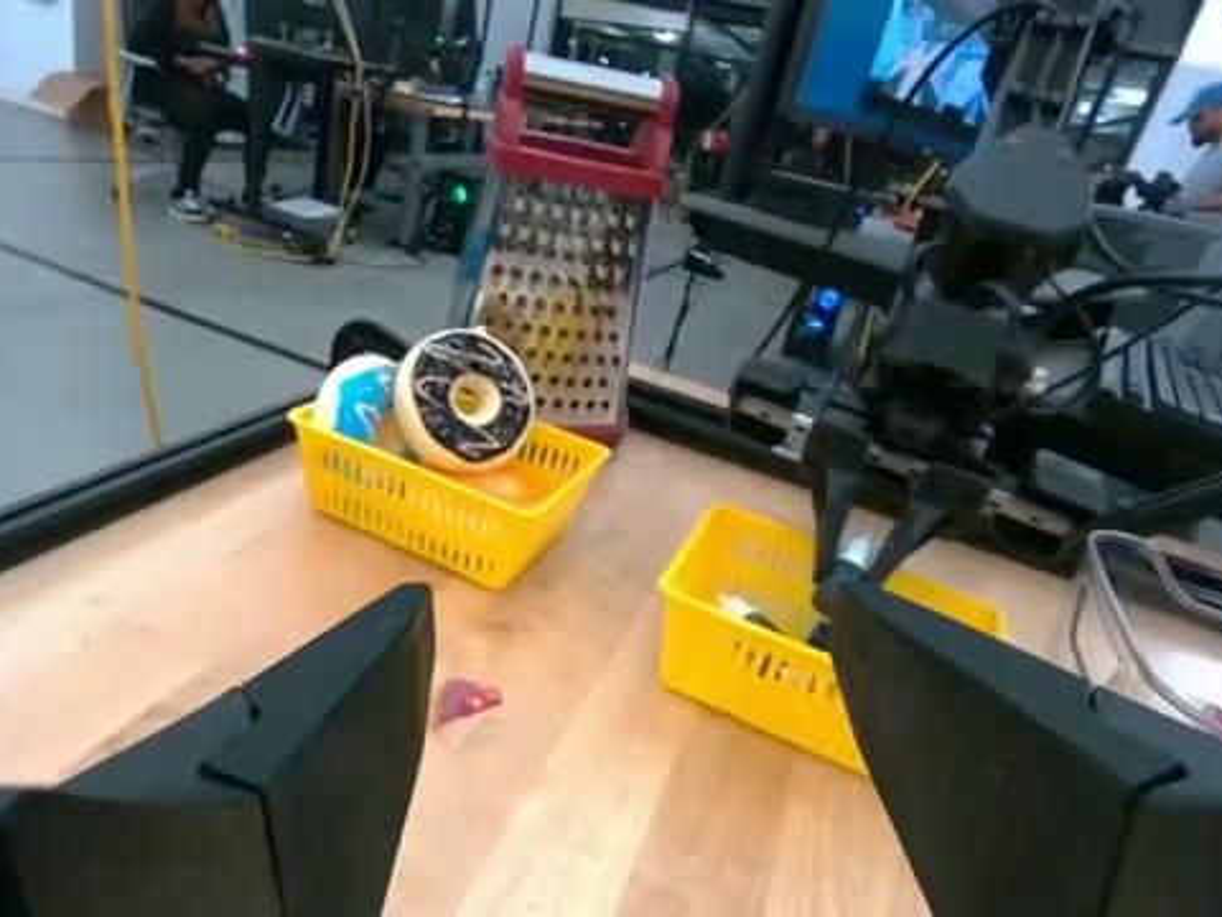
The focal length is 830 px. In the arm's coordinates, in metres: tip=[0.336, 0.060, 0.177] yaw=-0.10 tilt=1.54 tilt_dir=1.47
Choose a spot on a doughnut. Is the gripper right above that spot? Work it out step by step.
Doughnut: at (467, 403)
Going straight down, the gripper lands: below the image
Error right in the image: about -0.042 m
Error up in the image: about 0.352 m
Image right, in the arm's axes = (cos(yaw), sin(yaw)) = (cos(-0.10), sin(-0.10)) = (0.995, -0.100)
Image up, in the arm's axes = (-sin(yaw), cos(yaw)) = (0.100, 0.995)
Move = error right * image right + error up * image up = -0.042 * (0.995, -0.100) + 0.352 * (0.100, 0.995) = (-0.007, 0.354) m
New position = tip + move = (0.336, 0.060) + (-0.007, 0.354) = (0.329, 0.414) m
Distance to move = sqrt((-0.007)^2 + 0.354^2) = 0.354 m
Lined up (within 0.02 m)? 0.354 >= 0.02, so no
